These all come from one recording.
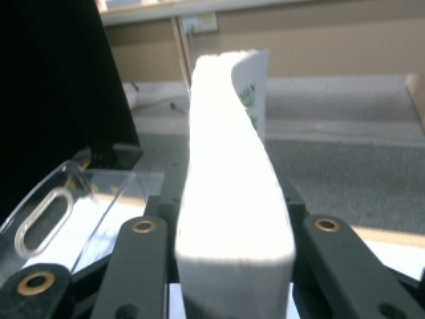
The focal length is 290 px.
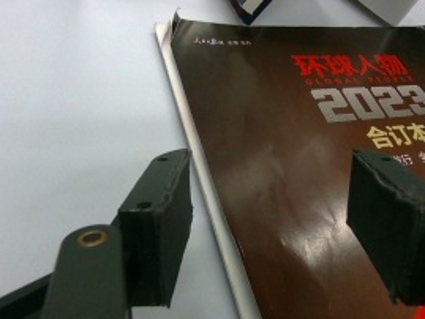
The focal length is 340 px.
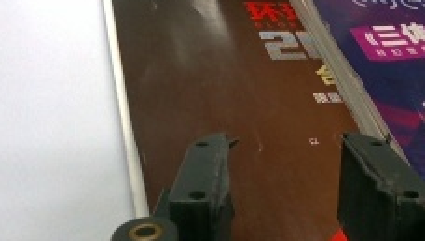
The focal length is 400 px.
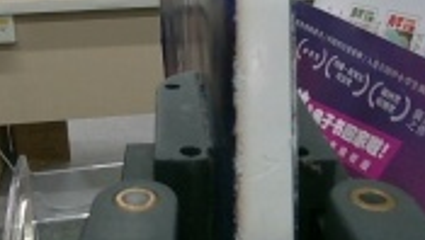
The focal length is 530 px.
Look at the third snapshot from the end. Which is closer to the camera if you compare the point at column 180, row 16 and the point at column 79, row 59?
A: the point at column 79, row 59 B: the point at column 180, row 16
A
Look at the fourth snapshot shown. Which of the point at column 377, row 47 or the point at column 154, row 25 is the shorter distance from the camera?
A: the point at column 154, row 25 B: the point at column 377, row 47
B
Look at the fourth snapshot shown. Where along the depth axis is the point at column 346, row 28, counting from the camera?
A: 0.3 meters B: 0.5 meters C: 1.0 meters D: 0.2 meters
A
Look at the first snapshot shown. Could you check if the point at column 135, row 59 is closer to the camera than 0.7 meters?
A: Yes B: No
B
